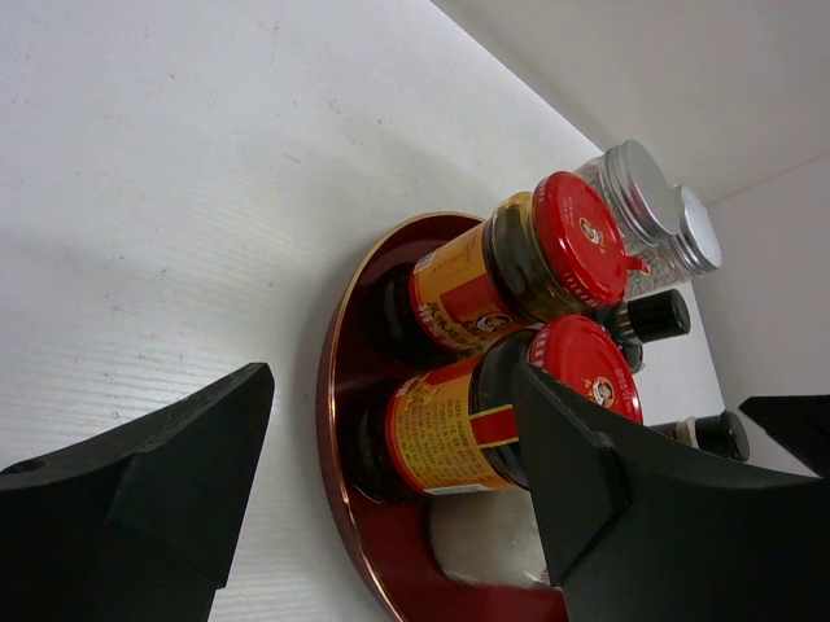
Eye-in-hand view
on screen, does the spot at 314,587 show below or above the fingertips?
below
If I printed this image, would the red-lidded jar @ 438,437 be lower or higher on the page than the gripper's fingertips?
lower
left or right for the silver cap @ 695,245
right
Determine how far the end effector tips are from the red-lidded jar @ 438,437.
about 69 mm
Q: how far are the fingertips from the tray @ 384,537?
about 151 mm
